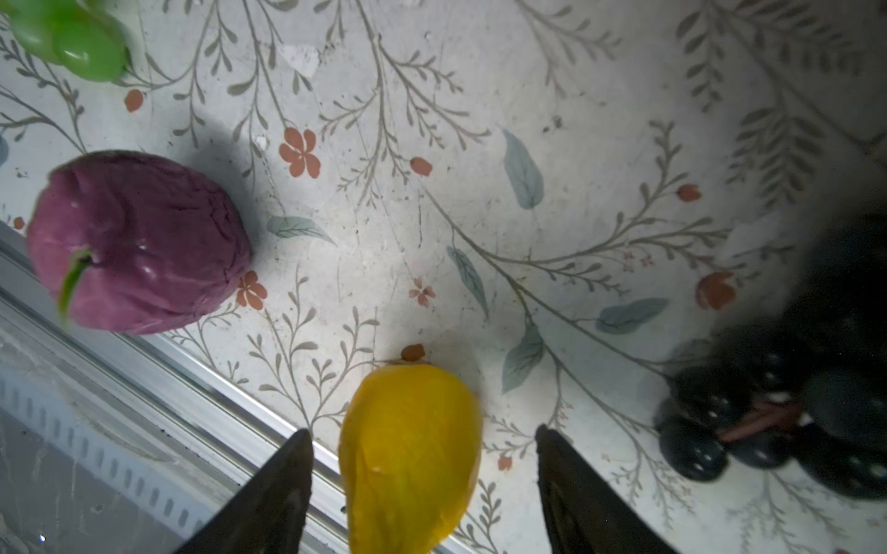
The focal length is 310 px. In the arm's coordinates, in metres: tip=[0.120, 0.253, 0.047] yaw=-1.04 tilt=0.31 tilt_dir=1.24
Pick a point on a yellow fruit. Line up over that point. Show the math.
Yellow fruit: at (412, 451)
Where the gripper would land: (431, 449)
Error right in the image ≈ -0.004 m
Error up in the image ≈ 0.003 m
Image right, in the arm's axes = (cos(yaw), sin(yaw)) = (cos(-1.04), sin(-1.04)) = (0.506, -0.862)
Image up, in the arm's axes = (-sin(yaw), cos(yaw)) = (0.862, 0.506)
Move = error right × image right + error up × image up = -0.004 × (0.506, -0.862) + 0.003 × (0.862, 0.506) = (0.001, 0.005) m
New position = tip + move = (0.120, 0.253) + (0.001, 0.005) = (0.121, 0.258) m
Distance to move = √(0.001² + 0.005²) = 0.005 m
Lined up already (within 0.02 m)? 0.005 < 0.02, so yes
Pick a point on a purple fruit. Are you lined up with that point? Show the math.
Purple fruit: at (139, 240)
Where the gripper would land: (431, 449)
Error right in the image ≈ -0.088 m
Error up in the image ≈ 0.057 m
Image right, in the arm's axes = (cos(yaw), sin(yaw)) = (cos(-1.04), sin(-1.04)) = (0.506, -0.862)
Image up, in the arm's axes = (-sin(yaw), cos(yaw)) = (0.862, 0.506)
Move = error right × image right + error up × image up = -0.088 × (0.506, -0.862) + 0.057 × (0.862, 0.506) = (0.005, 0.105) m
New position = tip + move = (0.120, 0.253) + (0.005, 0.105) = (0.125, 0.358) m
Distance to move = √(0.005² + 0.105²) = 0.105 m
Lined up (within 0.02 m)? 0.105 ≥ 0.02, so no
